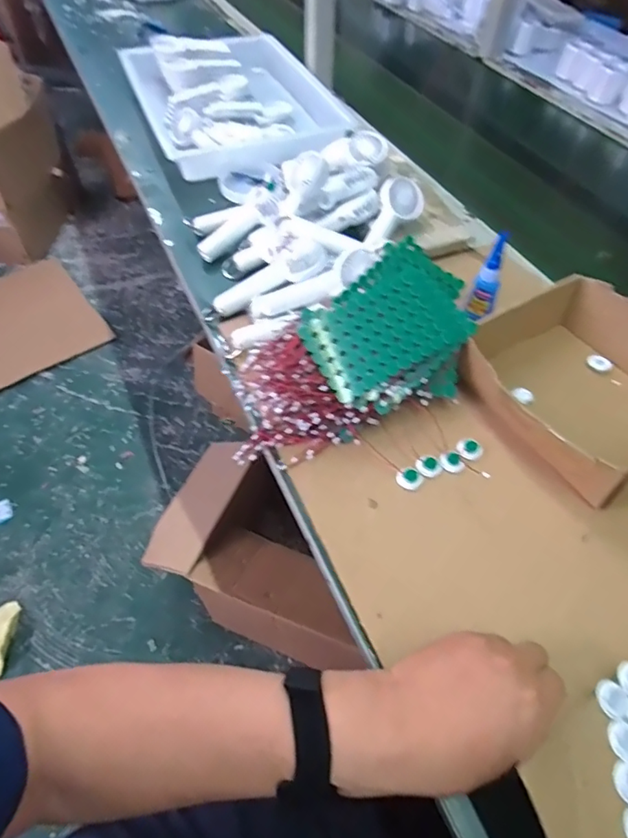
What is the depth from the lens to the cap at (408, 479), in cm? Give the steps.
Edge pixels: (395, 479), (423, 479)
Actual size parallel to the image plane ≈ 2.7 cm
Apparent size = 423 - 395 = 28 px
Focal length ≈ 510 px
Distance = focal length × actual size / apparent size = 510 × 2.7 / 28 = 49.2 cm
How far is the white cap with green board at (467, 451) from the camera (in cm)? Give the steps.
Edge pixels: (455, 449), (483, 449)
Actual size parallel to the image plane ≈ 2.8 cm
Apparent size = 483 - 455 = 28 px
Distance = focal length × actual size / apparent size = 510 × 2.8 / 28 = 51.0 cm
